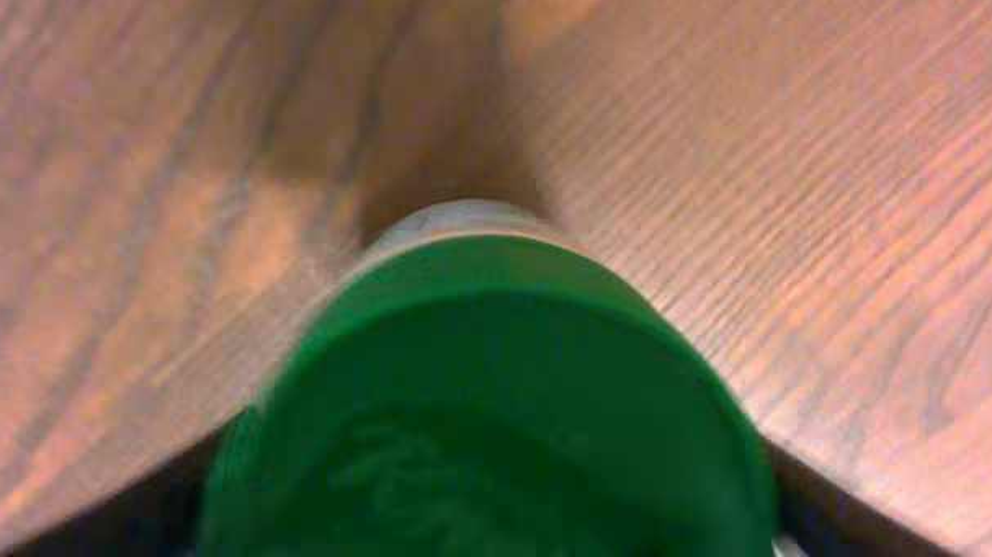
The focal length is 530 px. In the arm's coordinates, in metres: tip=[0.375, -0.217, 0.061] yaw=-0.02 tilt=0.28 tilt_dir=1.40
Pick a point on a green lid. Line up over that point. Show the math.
Green lid: at (442, 418)
Where the gripper would land: (469, 339)
Error right in the picture ≈ -0.006 m
Error up in the picture ≈ 0.020 m, ignoring height (the point only appears below the landing spot because of the viewpoint)
Picture right, in the arm's axes = (cos(yaw), sin(yaw)) = (cos(-0.02), sin(-0.02)) = (1.000, -0.020)
Picture up, in the arm's axes = (-sin(yaw), cos(yaw)) = (0.020, 1.000)
Move = error right * picture right + error up * picture up = -0.006 * (1.000, -0.020) + 0.020 * (0.020, 1.000) = (-0.006, 0.020) m
Goal = tip + move = (0.375, -0.217) + (-0.006, 0.020) = (0.369, -0.197) m
Length of the move = sqrt((-0.006)^2 + 0.020^2) = 0.021 m
Lined up to begin with (within 0.02 m)? 0.021 >= 0.02, so no
